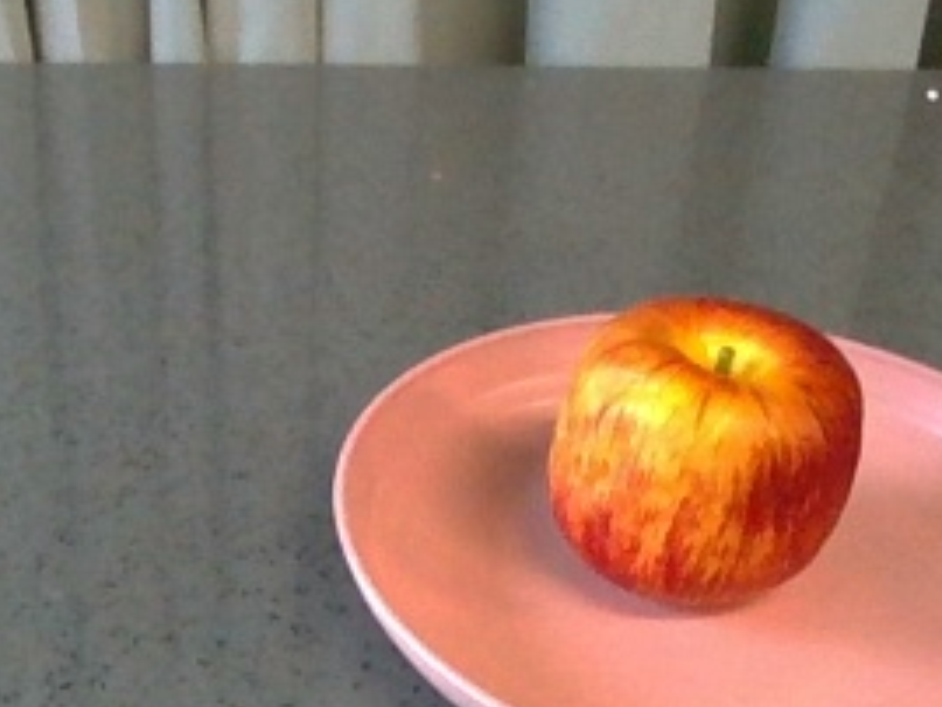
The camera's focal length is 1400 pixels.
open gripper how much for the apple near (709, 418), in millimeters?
67 mm

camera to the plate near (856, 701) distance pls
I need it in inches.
12.3 in

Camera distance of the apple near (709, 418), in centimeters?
30.2 cm

